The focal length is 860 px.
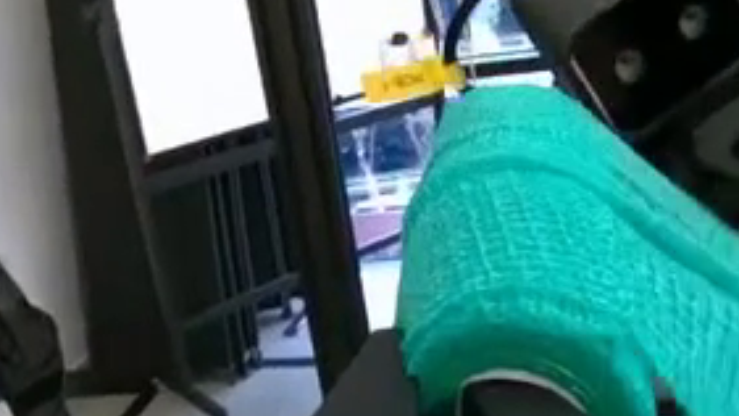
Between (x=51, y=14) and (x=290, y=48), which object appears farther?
(x=51, y=14)

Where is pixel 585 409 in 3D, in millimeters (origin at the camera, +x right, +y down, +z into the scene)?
(23, 21, 89)

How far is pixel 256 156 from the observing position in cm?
298.8

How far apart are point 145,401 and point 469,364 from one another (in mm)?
3058

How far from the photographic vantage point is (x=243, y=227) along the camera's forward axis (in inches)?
118.74

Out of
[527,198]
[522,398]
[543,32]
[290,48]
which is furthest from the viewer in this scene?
[290,48]

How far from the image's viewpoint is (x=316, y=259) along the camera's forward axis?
1.911ft

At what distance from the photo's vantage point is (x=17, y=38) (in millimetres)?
2915

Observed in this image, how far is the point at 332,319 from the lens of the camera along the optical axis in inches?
23.45

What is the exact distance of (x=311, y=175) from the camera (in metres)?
0.57

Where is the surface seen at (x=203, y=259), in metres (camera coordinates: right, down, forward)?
(-0.572, 0.177, 2.914)

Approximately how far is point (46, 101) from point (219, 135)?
2.200 feet

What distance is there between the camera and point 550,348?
0.09 metres

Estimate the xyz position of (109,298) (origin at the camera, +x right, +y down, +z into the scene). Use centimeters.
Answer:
(-93.6, 32.6, 302.1)

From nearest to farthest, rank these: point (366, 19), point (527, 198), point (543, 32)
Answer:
point (527, 198) < point (543, 32) < point (366, 19)

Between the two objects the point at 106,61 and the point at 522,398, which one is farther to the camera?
the point at 106,61

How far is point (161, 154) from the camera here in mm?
2715

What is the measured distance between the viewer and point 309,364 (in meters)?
3.03

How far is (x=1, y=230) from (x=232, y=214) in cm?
78.2

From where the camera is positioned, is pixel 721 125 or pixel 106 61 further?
pixel 106 61

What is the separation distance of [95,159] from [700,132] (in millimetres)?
2838

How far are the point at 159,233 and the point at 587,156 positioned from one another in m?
2.76

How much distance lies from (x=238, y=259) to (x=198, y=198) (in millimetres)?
276
